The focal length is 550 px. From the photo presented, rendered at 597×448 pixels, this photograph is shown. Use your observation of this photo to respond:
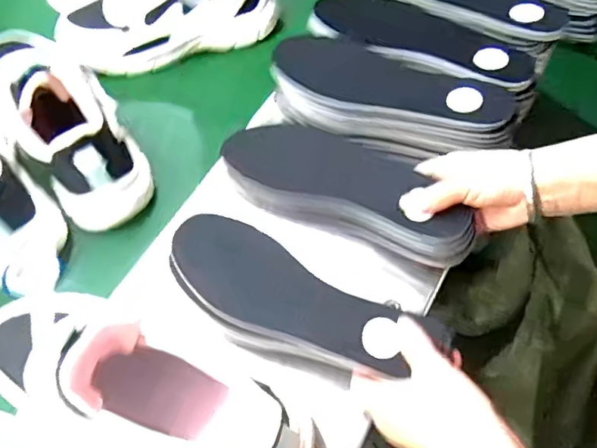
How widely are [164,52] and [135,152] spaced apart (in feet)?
0.502

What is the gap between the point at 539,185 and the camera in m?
0.386

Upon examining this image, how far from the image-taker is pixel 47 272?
0.485 meters

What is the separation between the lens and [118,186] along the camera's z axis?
19.74 inches

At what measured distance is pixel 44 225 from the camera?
492mm

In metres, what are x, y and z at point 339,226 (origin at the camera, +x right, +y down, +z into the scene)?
(0.035, 0.002, 0.474)

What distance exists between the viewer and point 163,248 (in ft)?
1.589

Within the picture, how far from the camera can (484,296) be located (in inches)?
32.53

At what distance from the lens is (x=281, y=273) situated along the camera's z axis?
0.425 m

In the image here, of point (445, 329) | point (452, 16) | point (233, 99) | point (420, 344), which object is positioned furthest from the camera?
point (445, 329)

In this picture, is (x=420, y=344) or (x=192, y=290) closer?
(x=420, y=344)

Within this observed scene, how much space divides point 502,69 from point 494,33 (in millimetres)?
65

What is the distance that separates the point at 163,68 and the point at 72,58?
0.337 feet

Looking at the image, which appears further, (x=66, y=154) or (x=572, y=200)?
(x=66, y=154)

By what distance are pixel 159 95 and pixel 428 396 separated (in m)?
0.450

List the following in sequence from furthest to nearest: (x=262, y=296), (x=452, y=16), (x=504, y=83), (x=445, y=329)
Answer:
(x=445, y=329) → (x=452, y=16) → (x=504, y=83) → (x=262, y=296)

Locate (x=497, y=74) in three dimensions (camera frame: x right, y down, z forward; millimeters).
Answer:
(182, -137, 496)

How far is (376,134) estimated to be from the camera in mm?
501

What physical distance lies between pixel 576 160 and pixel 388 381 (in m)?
0.205

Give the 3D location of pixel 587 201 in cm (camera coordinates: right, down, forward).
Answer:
(20.4, -1.6, 38.4)

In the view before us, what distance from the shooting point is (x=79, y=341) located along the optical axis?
0.311m

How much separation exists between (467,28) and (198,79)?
0.299m

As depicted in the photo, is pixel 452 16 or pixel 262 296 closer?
pixel 262 296
